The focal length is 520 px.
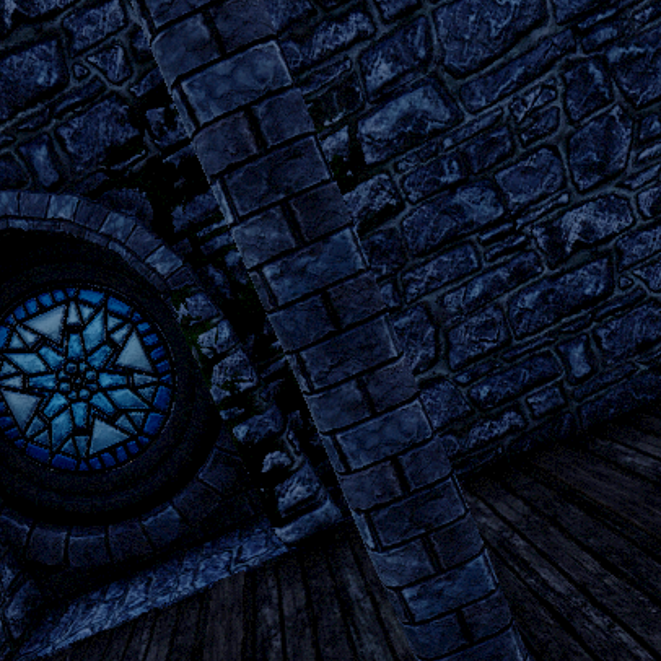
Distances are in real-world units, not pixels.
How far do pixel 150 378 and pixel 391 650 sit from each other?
3571mm

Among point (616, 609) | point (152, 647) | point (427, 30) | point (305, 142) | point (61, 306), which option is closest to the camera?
point (305, 142)

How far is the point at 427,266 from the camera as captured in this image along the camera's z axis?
15.2ft

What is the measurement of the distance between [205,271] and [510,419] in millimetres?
2974

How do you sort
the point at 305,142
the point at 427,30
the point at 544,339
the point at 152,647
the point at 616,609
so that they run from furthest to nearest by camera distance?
the point at 544,339, the point at 427,30, the point at 152,647, the point at 616,609, the point at 305,142

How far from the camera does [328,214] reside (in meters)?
1.70

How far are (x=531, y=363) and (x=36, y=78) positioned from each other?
4770 millimetres

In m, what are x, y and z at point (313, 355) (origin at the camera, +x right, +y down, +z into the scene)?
(-0.06, 0.09, 1.73)

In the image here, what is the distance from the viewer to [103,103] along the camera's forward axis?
163 inches

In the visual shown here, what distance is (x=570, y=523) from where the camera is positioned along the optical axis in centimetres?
372

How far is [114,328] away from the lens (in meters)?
5.34

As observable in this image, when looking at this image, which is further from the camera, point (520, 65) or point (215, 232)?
point (520, 65)

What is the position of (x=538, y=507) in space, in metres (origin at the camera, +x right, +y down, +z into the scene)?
(1.51, 1.33, 4.04)

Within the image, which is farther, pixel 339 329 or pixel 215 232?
pixel 215 232

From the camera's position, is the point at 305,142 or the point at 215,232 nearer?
the point at 305,142

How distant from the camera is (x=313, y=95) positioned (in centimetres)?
439

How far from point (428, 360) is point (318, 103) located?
2.34 meters

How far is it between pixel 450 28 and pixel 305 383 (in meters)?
3.92

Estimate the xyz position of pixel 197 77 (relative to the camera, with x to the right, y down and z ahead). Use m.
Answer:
(-0.41, -0.77, 1.60)

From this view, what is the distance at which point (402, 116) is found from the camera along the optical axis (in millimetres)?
4512

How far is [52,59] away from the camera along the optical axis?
4051 millimetres

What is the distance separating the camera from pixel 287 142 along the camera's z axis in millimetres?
1661

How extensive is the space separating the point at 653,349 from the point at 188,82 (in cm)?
477
